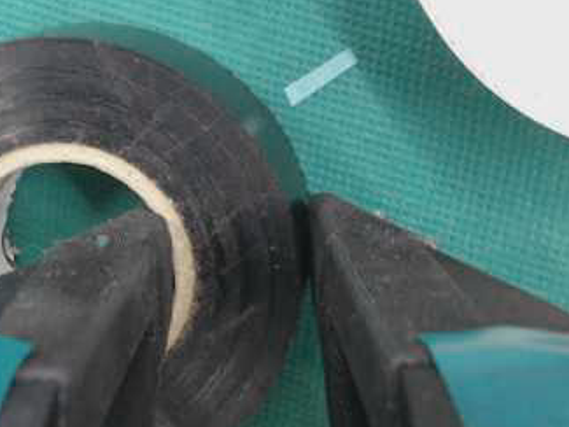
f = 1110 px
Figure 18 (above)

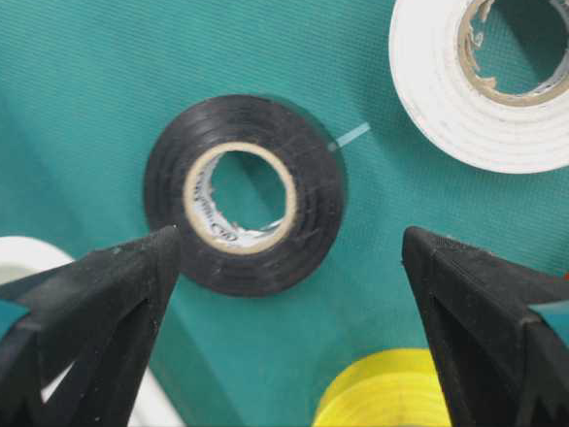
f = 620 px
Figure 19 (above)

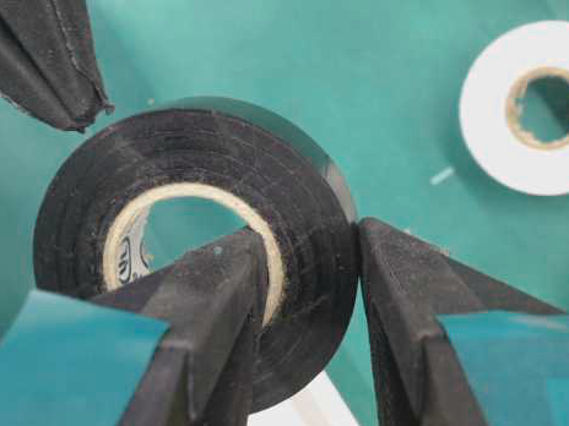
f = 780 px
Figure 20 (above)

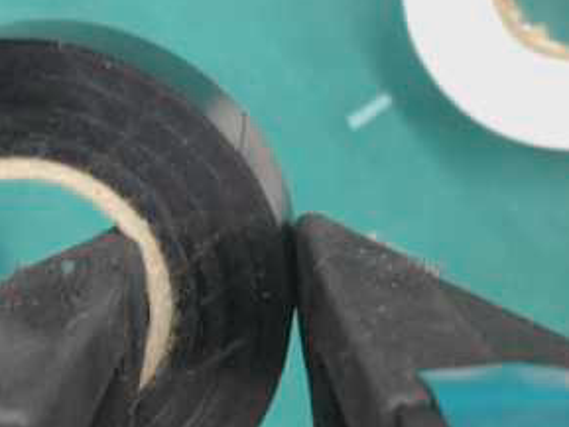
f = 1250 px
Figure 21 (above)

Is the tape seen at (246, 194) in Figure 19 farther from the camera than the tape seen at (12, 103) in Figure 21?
yes
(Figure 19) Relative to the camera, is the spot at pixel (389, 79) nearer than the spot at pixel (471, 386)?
no
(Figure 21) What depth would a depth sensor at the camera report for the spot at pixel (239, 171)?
approx. 15.1 cm
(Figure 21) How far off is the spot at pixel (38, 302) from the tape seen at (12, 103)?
approx. 4.2 cm
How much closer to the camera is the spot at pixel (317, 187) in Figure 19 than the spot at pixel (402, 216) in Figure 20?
19.5 cm
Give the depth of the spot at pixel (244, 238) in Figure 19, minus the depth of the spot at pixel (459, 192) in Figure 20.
-17.0 cm
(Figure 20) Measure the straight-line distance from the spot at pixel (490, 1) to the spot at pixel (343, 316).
approx. 26.2 cm
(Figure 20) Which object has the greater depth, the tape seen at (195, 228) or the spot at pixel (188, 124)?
the tape seen at (195, 228)
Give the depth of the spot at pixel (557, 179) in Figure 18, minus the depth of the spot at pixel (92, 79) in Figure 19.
-5.8 cm
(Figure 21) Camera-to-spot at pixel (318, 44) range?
approx. 32.0 cm
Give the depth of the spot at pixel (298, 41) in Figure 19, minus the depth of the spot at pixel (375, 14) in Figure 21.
-10.6 cm
